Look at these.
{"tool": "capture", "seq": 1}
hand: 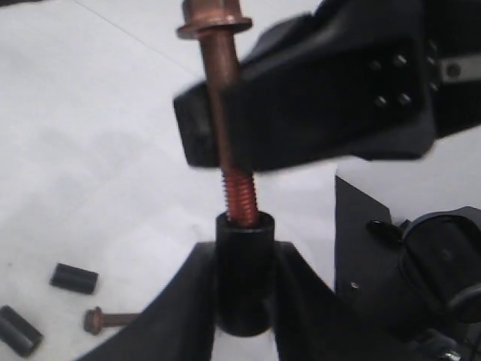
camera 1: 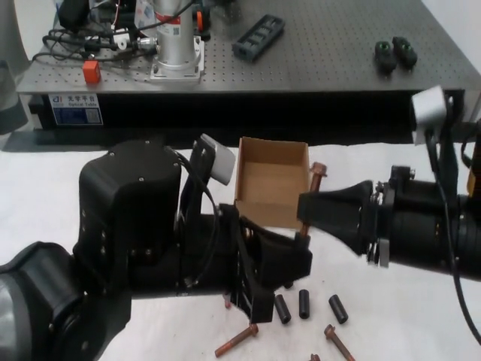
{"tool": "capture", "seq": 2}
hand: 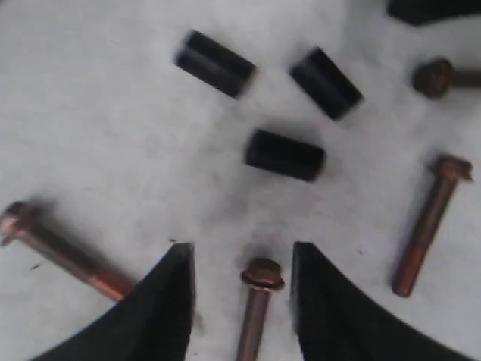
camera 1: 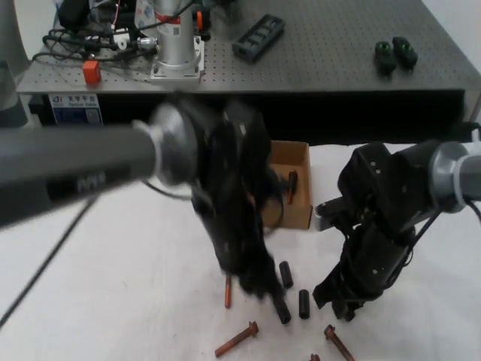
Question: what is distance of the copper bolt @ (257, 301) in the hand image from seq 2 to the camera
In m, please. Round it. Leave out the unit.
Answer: 0.18

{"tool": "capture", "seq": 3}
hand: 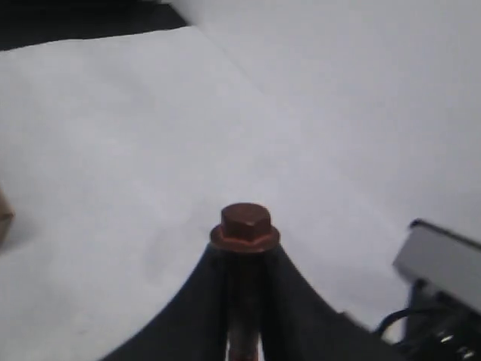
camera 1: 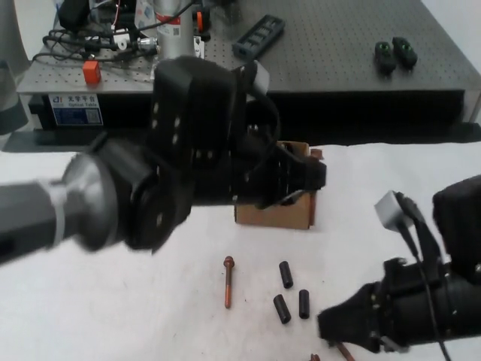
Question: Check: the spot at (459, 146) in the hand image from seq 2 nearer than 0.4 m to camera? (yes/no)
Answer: Yes.

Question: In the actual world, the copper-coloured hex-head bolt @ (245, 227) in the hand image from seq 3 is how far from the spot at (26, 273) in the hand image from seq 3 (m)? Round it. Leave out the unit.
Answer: 0.26

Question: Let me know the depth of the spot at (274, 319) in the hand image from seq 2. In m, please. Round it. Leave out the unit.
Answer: 0.19

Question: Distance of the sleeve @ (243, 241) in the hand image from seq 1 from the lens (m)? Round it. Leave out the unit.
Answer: 0.10

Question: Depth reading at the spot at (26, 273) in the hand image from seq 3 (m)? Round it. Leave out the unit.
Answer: 0.29

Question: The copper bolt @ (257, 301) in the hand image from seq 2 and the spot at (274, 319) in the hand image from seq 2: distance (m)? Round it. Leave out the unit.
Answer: 0.02

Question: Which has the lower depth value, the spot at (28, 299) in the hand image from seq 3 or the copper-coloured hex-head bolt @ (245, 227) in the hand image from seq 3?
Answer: copper-coloured hex-head bolt @ (245, 227) in the hand image from seq 3

